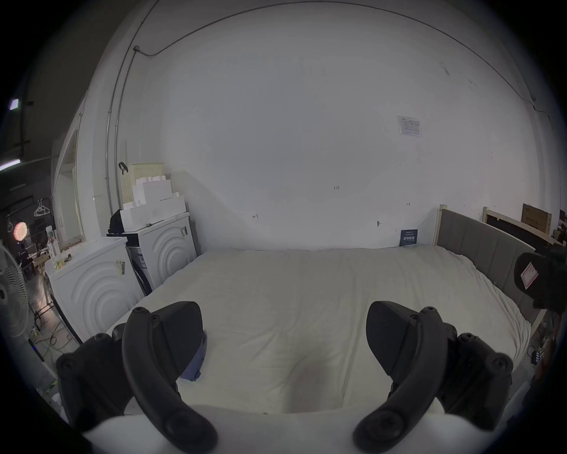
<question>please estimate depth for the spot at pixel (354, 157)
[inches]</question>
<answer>About 43.2 in from the camera.</answer>
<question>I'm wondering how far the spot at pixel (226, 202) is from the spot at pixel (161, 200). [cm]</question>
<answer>Around 53.5 cm, point to point.</answer>
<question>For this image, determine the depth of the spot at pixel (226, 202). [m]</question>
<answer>Depth: 1.357 m.</answer>
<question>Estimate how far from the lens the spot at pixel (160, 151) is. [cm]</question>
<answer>I'd estimate 132.9 cm.</answer>
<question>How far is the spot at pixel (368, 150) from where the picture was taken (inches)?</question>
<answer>The spot at pixel (368, 150) sits about 41.7 in away.</answer>
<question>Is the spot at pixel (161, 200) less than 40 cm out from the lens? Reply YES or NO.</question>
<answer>NO</answer>
